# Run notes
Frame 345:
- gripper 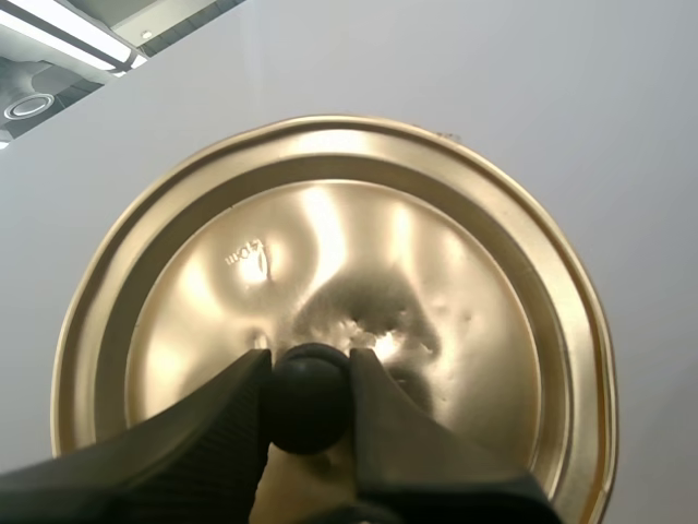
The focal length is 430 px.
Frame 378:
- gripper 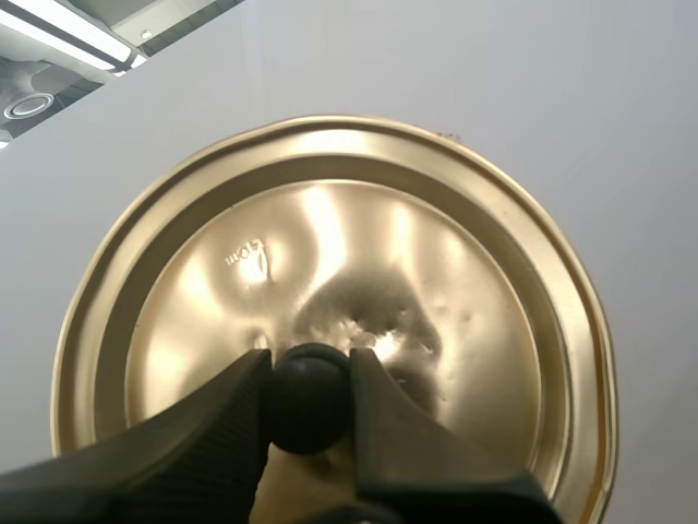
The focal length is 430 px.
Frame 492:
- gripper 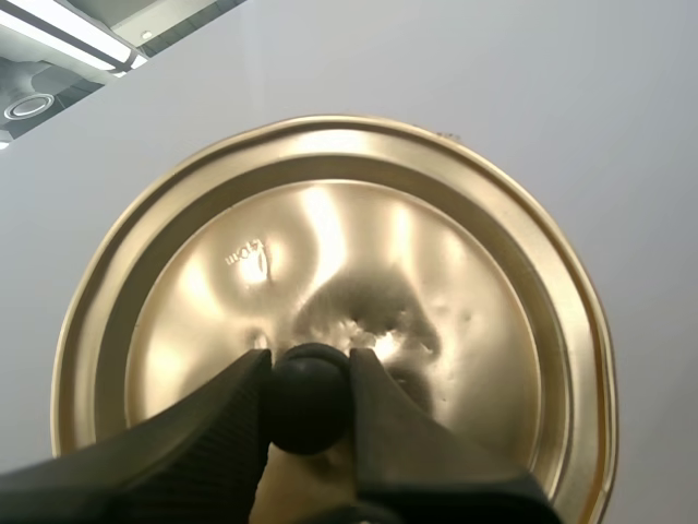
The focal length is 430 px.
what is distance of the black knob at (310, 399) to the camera 116 mm
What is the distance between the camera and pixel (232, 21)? 338 mm
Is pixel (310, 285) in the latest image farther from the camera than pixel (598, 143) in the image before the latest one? no
